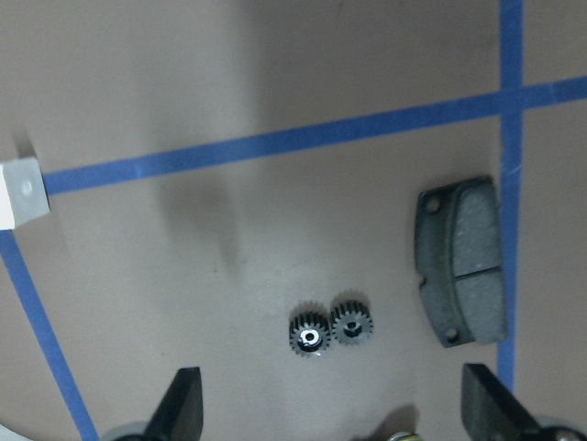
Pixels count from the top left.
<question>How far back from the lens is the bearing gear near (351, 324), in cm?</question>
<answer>22.3 cm</answer>
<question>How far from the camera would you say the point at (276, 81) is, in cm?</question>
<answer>18.5 cm</answer>
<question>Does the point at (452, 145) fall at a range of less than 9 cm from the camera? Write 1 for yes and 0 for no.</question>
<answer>0</answer>
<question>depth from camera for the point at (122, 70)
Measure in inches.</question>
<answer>7.1 in</answer>
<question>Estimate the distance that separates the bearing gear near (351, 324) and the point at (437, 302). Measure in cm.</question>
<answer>4.6 cm</answer>
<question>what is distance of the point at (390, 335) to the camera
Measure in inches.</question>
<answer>9.1 in</answer>
